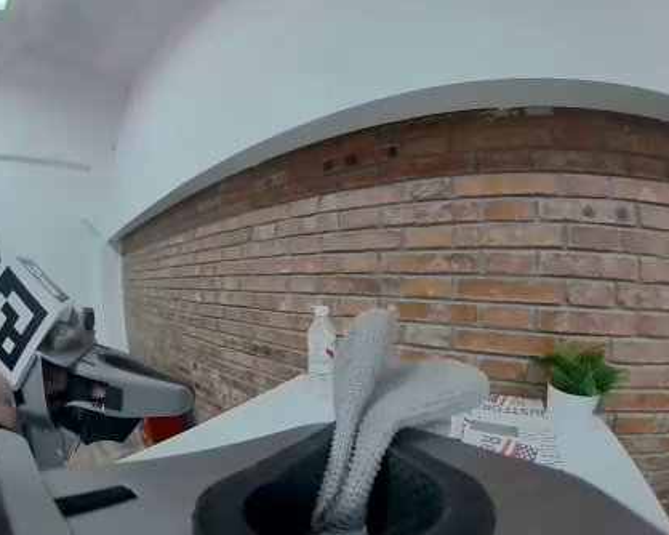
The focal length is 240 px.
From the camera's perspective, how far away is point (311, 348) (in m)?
0.535

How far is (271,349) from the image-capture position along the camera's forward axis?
79.6cm

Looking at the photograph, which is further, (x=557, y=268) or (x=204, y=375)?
(x=204, y=375)

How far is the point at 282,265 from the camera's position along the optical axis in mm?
781

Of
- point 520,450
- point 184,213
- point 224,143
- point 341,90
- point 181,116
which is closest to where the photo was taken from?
point 520,450

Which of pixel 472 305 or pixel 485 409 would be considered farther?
pixel 472 305

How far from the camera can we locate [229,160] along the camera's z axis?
0.760m

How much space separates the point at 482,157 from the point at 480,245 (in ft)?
0.685

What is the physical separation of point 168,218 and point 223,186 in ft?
1.901

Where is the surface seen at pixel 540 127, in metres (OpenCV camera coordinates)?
(0.457, -0.340, 0.417)

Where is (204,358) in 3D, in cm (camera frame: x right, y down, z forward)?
(-63.8, 41.9, 104.6)

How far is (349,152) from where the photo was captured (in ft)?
2.205

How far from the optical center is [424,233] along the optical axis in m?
0.553

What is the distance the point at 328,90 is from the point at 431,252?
468 mm

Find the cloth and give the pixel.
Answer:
(380, 383)

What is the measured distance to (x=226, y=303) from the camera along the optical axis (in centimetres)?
94.1

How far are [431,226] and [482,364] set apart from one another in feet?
1.119

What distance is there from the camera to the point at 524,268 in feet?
1.415
